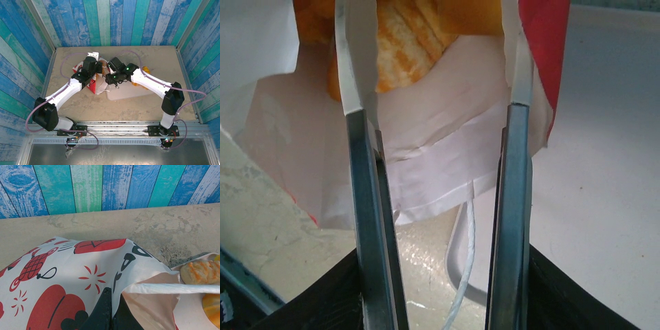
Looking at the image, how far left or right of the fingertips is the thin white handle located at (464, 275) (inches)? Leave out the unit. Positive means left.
-0.8
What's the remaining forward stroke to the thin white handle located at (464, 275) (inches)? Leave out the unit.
4.2
